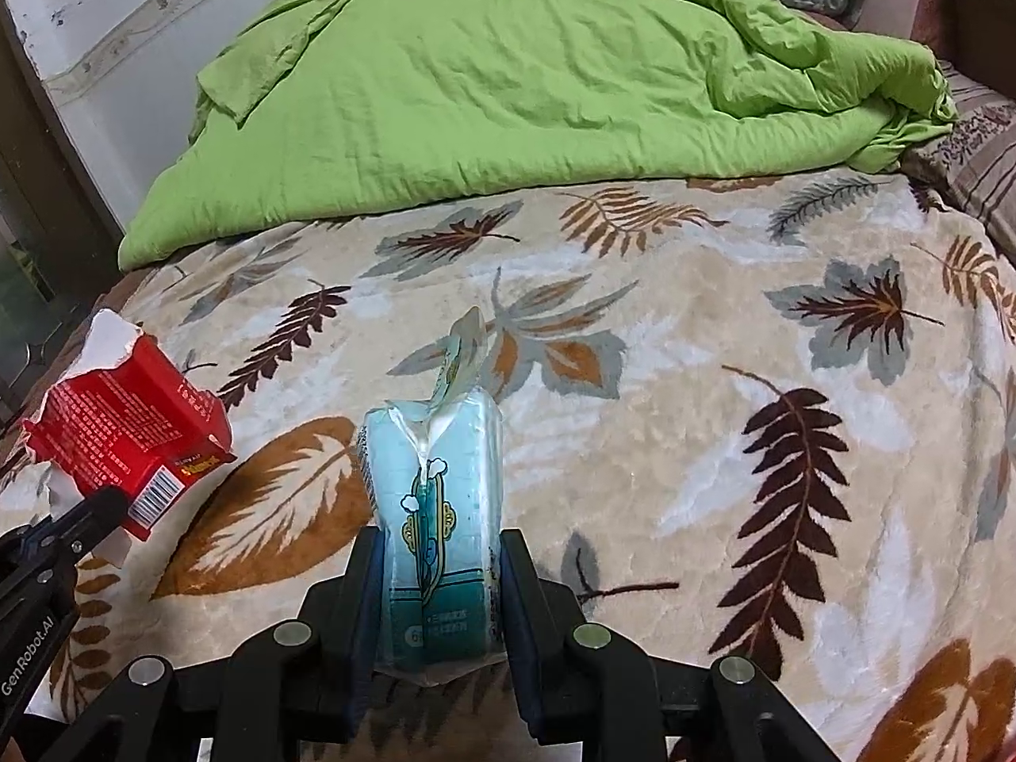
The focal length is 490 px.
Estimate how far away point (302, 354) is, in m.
0.379
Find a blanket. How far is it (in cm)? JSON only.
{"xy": [569, 40], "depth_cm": 46.7}
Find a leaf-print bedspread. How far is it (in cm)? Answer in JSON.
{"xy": [790, 413], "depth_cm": 20.4}
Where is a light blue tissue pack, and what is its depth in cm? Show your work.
Location: (428, 456)
Edge pixels: (372, 504), (501, 491)
Apparent size = sqrt((501 - 372)^2 + (504 - 491)^2) = 130 px
True size: about 3.2 cm
Distance from the camera = focal length * true size / apparent size = 490 * 3.2 / 130 = 12.1 cm
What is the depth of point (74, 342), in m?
0.616
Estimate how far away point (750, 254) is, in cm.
30.9
